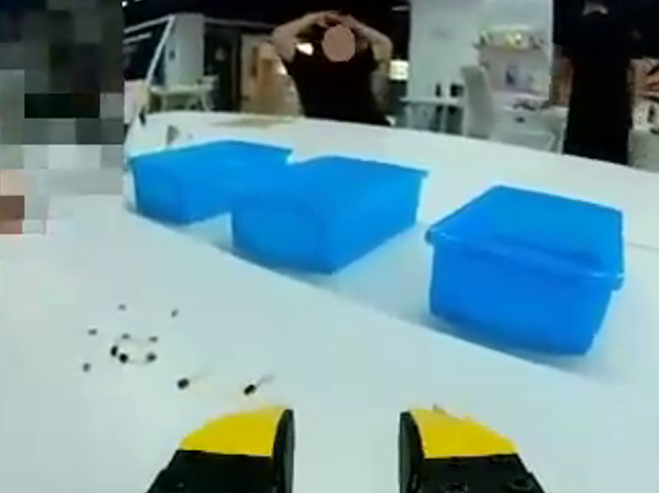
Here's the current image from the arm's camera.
- Estimate how far from the lens pixel [427, 37] is.
(1) 421 cm (2) 747 cm
- 1
- Any idea how far pixel [213, 457] is from pixel [215, 23]?
(1) 497 cm (2) 306 cm
- 1
- Estimate how far pixel [241, 39] lies from pixel [421, 86] in the physical scene.
(1) 20 cm (2) 95 cm (3) 205 cm (4) 44 cm
- 3
- Relative to the camera, is pixel [243, 302] farther off than pixel [270, 131]?
(1) No (2) Yes
- 1
- How far is pixel [427, 37] located from pixel [270, 131]?
(1) 179 cm (2) 393 cm
- 2
- From the camera's viewpoint, is pixel [215, 23] closer in than pixel [213, 457]?
(1) No (2) Yes
- 1
